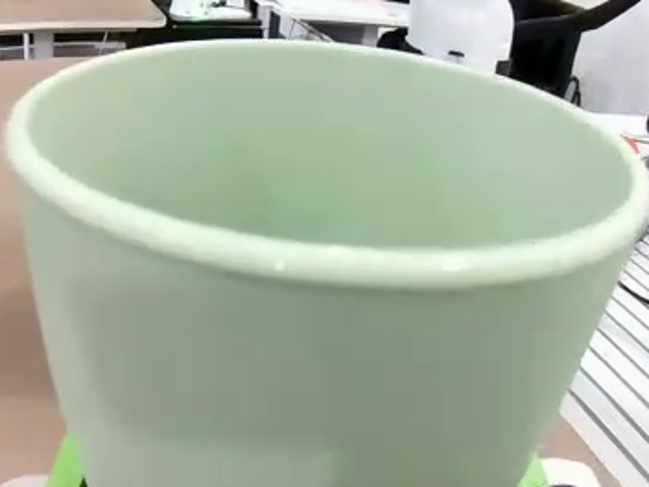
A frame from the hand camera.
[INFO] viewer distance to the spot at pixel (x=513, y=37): 70.0 centimetres
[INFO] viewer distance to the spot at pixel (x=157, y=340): 6.1 centimetres
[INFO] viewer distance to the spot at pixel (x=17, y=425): 23.5 centimetres
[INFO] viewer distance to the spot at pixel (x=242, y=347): 5.9 centimetres
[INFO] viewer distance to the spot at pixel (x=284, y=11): 173.2 centimetres
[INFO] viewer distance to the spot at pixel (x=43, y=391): 25.3 centimetres
